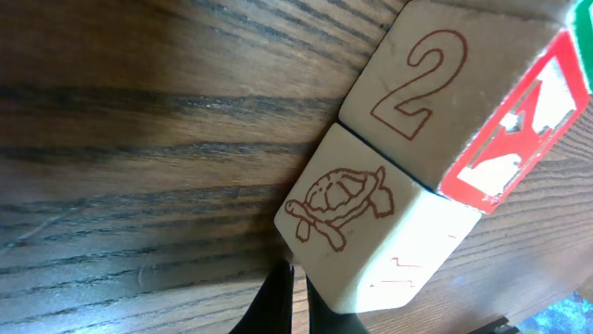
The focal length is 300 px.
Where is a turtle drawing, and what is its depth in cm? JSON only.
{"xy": [348, 190], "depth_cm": 6.4}
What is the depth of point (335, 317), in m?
0.06
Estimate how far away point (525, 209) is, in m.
0.18
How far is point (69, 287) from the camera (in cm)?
6.4
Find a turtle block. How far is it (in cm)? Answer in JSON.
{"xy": [373, 231], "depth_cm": 5.9}
